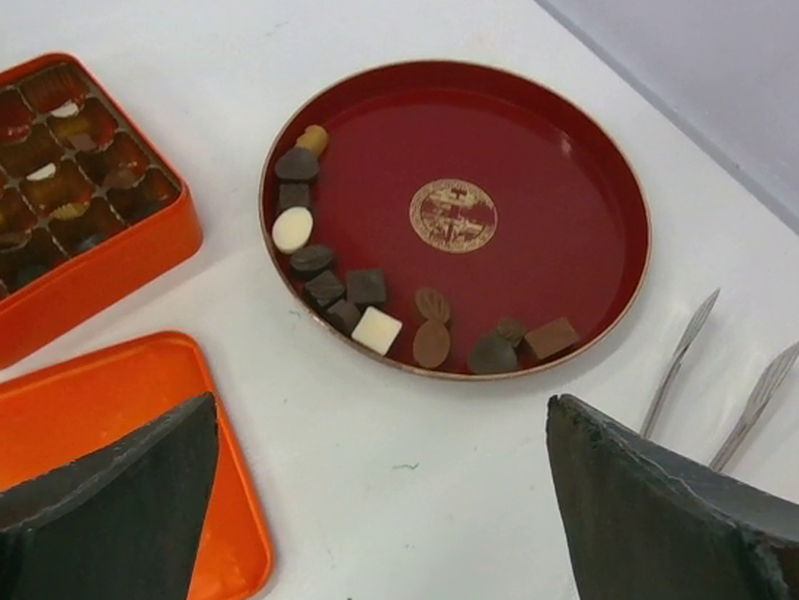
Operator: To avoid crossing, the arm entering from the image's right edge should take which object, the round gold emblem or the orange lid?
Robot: The round gold emblem.
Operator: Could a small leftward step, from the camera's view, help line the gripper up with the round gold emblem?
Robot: No.
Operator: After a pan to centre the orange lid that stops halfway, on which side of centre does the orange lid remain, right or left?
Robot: Left.
